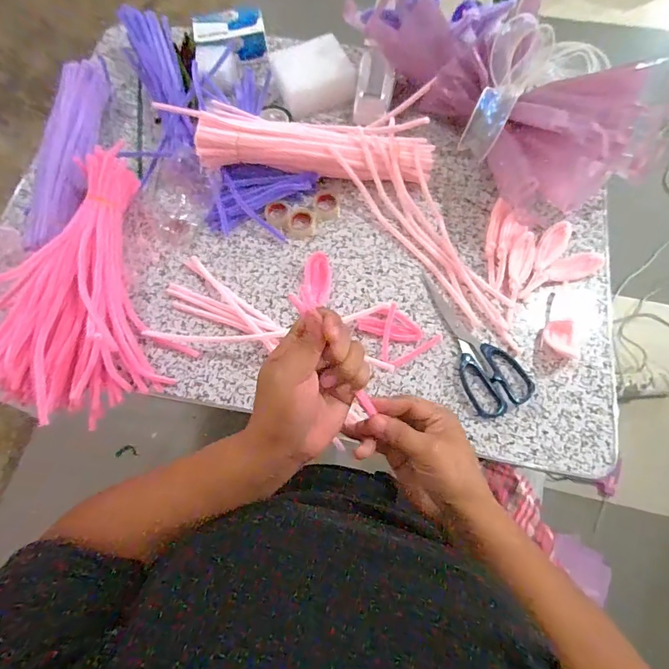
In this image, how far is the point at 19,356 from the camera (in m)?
0.417

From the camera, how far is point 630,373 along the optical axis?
1094 millimetres

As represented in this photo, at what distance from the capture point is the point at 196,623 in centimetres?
28.5

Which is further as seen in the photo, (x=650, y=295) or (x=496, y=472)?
(x=650, y=295)

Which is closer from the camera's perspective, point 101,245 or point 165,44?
point 101,245

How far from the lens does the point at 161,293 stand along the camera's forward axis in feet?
1.648

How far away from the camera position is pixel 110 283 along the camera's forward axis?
472 millimetres

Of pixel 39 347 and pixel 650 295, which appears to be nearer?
pixel 39 347

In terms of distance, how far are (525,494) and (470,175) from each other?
1.459 ft

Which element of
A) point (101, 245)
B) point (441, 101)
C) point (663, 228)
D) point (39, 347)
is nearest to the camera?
point (39, 347)

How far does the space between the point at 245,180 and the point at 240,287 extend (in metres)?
0.139

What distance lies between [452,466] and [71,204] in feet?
1.792

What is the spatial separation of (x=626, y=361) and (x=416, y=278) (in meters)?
0.967

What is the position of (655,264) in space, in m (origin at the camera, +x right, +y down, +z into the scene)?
(0.983, -0.213, 1.237)

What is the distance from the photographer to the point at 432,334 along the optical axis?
1.564 ft

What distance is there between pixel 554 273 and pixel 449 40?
0.311 m

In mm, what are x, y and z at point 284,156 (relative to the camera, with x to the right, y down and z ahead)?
(-64, -227, 515)

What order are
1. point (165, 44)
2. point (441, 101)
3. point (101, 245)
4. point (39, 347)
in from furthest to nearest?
point (165, 44) > point (441, 101) > point (101, 245) > point (39, 347)

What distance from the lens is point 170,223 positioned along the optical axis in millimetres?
523

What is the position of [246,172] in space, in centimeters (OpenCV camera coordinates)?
(-11.2, -20.6, 51.6)

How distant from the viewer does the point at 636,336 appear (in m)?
1.159

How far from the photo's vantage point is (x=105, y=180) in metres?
0.489

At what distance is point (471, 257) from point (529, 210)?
0.107 meters
